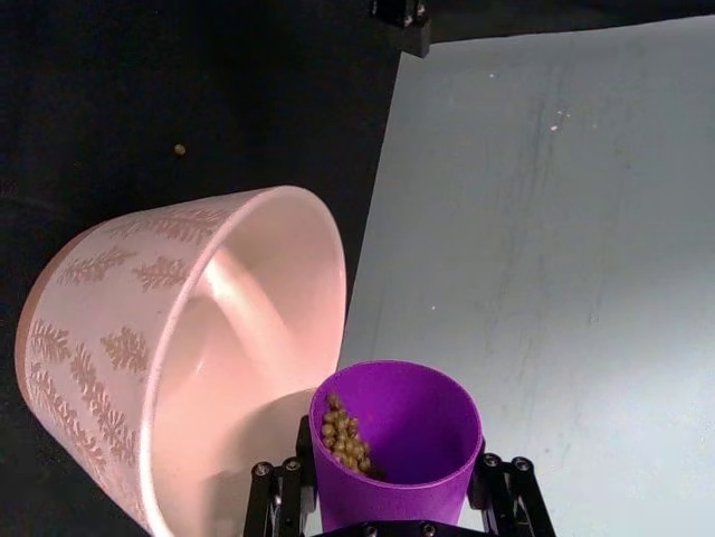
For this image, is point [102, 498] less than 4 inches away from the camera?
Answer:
no
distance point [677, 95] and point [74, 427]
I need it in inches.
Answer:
about 33.2 inches
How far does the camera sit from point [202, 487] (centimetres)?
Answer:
about 17.7 centimetres
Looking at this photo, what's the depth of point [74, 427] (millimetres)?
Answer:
about 129 millimetres
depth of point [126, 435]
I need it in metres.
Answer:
about 0.113 metres
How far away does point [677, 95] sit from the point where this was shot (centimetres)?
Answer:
about 66.4 centimetres
